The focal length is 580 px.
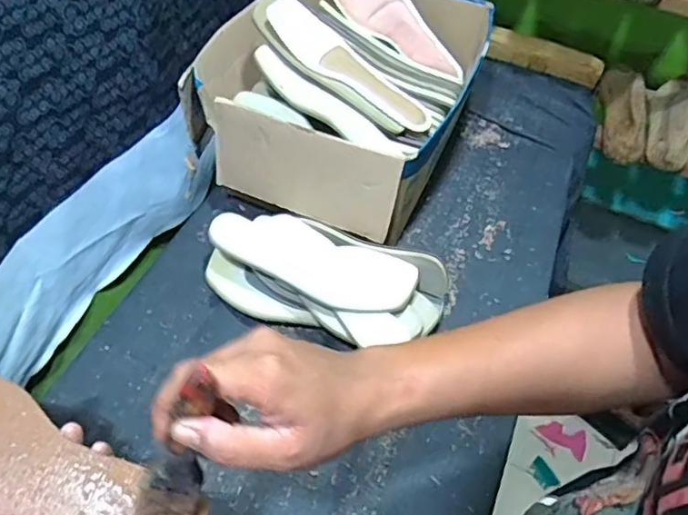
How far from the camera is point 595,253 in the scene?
3.546 feet

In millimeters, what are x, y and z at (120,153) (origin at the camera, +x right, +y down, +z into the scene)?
(-335, -157, 854)

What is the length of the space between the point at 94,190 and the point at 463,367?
2.190 ft

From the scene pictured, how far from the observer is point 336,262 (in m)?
0.674

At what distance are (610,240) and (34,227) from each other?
975mm

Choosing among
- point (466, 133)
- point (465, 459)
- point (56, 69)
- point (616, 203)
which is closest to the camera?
point (465, 459)

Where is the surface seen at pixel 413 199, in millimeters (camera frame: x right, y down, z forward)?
(82, -70, 699)

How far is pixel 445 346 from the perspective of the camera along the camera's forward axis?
396 mm

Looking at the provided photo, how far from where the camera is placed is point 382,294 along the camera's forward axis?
0.644 metres

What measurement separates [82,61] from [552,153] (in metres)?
0.675

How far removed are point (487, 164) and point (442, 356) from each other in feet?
1.776

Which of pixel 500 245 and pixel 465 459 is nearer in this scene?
pixel 465 459

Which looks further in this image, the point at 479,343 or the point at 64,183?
the point at 64,183

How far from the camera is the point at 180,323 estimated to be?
2.190ft

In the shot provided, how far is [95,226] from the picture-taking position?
877 mm

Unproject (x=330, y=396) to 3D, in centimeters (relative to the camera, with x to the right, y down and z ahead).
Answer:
(-0.8, 8.1, 33.5)

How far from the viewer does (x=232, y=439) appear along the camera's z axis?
1.023ft

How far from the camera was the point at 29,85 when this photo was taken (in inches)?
26.54

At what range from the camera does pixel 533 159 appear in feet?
2.898

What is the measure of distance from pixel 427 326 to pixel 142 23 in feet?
1.850

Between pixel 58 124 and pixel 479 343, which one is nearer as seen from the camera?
pixel 479 343

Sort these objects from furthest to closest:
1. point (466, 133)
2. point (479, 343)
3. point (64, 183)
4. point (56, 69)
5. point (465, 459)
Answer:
point (466, 133) → point (64, 183) → point (56, 69) → point (465, 459) → point (479, 343)

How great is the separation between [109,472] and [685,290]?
391 millimetres
